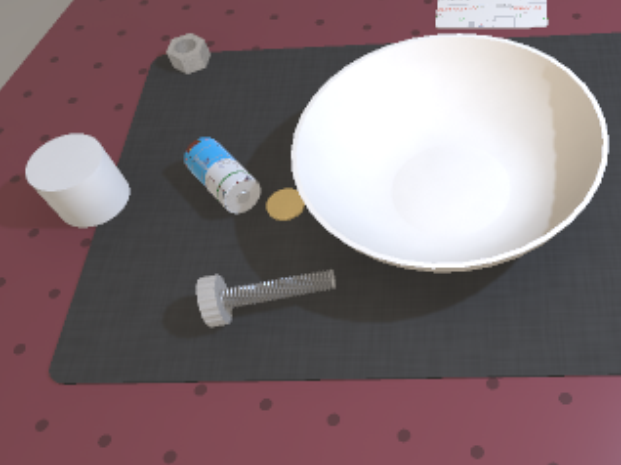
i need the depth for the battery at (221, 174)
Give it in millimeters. around 421 millimeters
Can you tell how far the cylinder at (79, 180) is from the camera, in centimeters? around 42.9 centimeters
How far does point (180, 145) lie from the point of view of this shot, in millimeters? around 484 millimeters
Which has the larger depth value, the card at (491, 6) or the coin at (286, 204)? the card
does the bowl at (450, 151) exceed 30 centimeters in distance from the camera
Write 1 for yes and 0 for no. 1
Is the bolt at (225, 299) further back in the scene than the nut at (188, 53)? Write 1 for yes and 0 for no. 0
